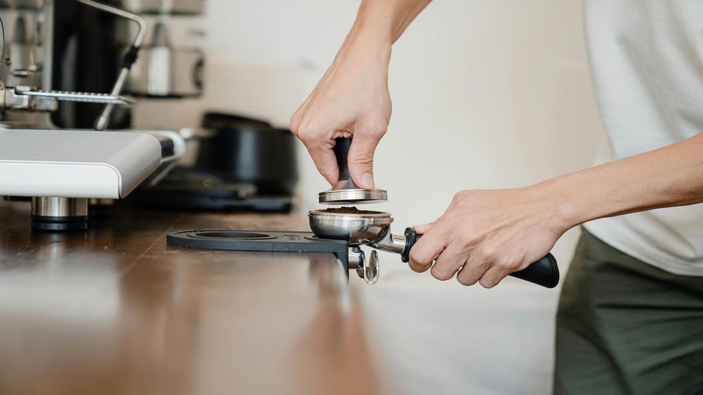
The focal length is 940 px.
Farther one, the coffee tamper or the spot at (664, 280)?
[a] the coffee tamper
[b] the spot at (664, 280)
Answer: [b] the spot at (664, 280)
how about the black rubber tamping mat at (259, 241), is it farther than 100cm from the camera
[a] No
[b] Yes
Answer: [a] No
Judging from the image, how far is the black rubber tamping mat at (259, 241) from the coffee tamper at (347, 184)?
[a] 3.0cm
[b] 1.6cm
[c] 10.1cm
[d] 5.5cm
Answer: [c] 10.1cm
